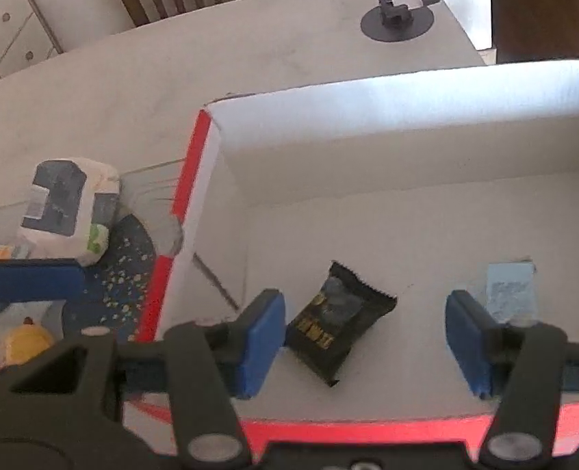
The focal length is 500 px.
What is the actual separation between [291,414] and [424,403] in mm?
84

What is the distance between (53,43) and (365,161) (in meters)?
1.359

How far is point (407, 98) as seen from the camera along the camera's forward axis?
0.320 m

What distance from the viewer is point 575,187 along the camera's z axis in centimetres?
34.4

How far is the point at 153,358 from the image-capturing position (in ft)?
0.304

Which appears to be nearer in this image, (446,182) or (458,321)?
(458,321)

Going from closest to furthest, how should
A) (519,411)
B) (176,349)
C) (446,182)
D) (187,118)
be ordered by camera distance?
(519,411) → (176,349) → (446,182) → (187,118)

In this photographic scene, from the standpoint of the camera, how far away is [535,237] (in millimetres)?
335

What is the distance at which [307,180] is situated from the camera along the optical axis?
1.304 ft

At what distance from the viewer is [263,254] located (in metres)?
0.396

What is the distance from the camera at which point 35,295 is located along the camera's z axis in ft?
0.631

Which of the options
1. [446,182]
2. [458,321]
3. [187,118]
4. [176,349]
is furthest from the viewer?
[187,118]

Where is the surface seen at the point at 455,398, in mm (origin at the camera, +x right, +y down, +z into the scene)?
(99, 103, 293)

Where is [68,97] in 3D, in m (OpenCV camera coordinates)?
(-0.307, -0.177, 0.632)

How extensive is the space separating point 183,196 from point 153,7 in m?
1.168

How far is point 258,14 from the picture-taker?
24.07 inches

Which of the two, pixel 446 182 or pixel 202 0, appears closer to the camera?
pixel 446 182

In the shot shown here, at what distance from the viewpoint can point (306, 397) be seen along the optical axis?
1.054ft

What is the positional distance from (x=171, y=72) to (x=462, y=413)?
0.496 metres

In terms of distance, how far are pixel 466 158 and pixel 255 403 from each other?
9.08 inches

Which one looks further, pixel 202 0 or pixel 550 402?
pixel 202 0

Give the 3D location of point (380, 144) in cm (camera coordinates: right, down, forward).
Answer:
(6.5, -6.5, 35.8)

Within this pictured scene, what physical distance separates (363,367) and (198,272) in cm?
12.0
